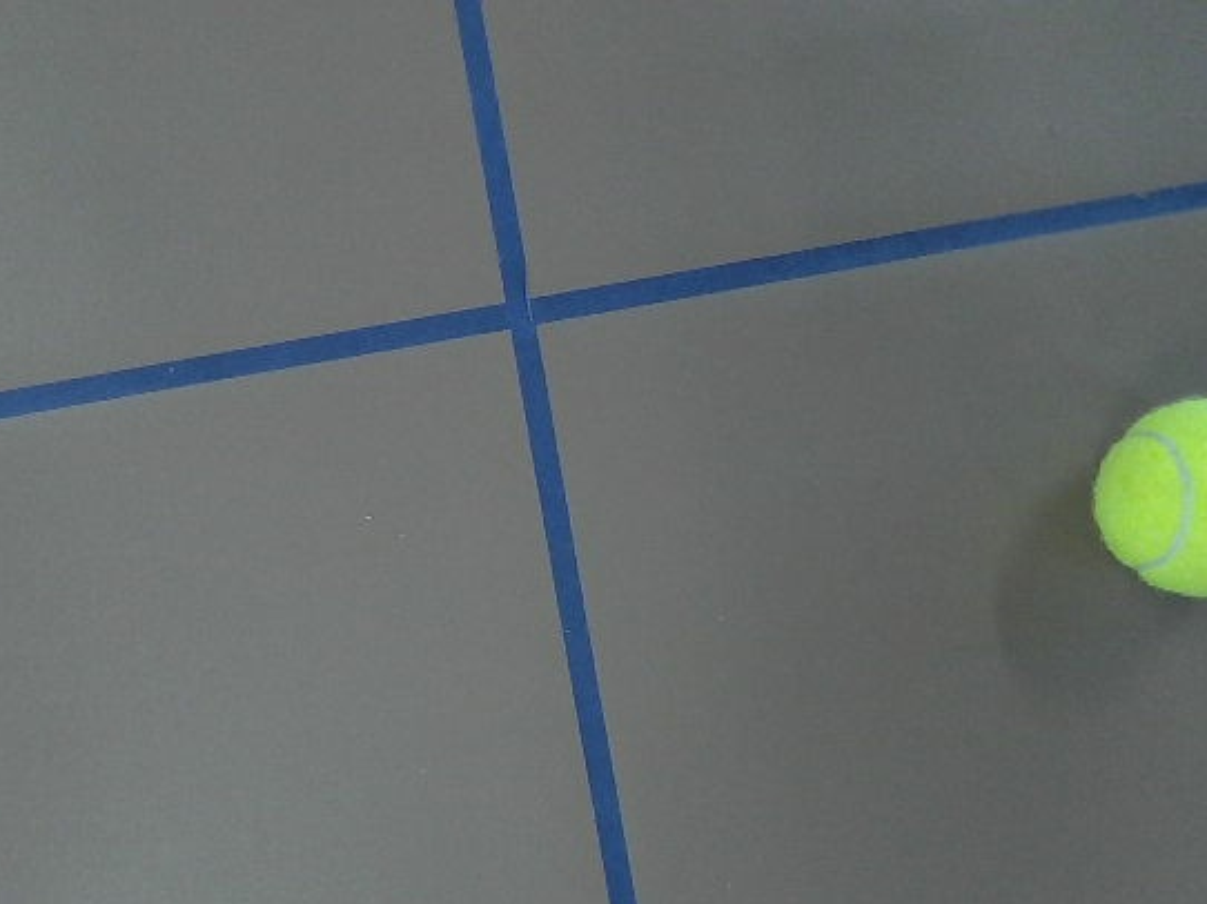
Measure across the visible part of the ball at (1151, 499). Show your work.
Physical size ≈ 6.0 cm
Endpoints: (1151, 413), (1151, 586)
Size in the image = 586 - 413 = 173 px
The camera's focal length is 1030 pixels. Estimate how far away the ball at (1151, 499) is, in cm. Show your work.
Depth = focal length · physical size / size in the image = 1030 · 6.0 / 173 = 35.7 cm
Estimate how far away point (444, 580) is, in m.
0.394
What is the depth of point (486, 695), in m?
0.395
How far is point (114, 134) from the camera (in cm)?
38.8
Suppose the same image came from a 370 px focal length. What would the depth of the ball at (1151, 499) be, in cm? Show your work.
Depth = focal length · physical size / size in the image = 370 · 6.0 / 173 = 12.8 cm
